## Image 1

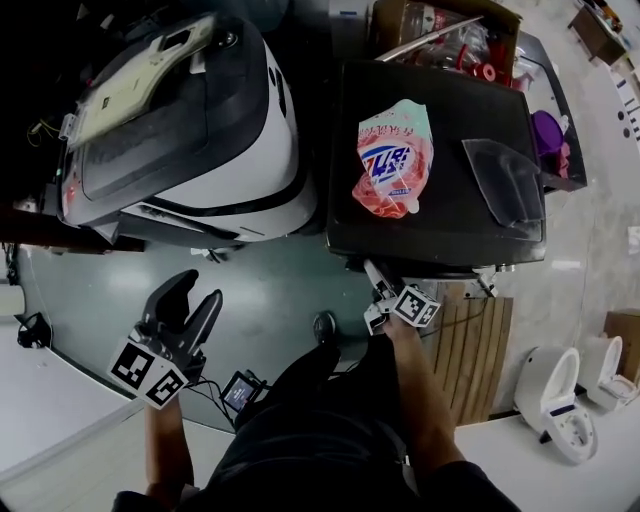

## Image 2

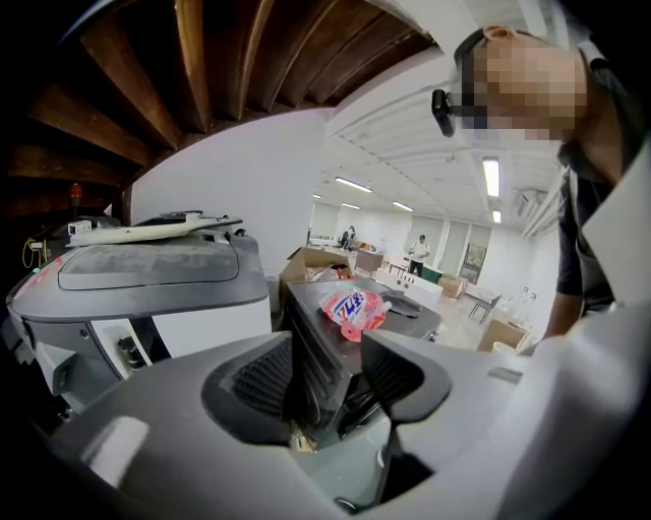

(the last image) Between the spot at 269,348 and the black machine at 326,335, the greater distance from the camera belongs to the black machine at 326,335.
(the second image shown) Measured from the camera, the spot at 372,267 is 4.5 meters away.
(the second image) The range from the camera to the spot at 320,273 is 1.2 meters.
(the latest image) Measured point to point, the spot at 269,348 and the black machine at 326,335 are 0.4 meters apart.
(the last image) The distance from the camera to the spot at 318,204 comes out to 5.3 meters.
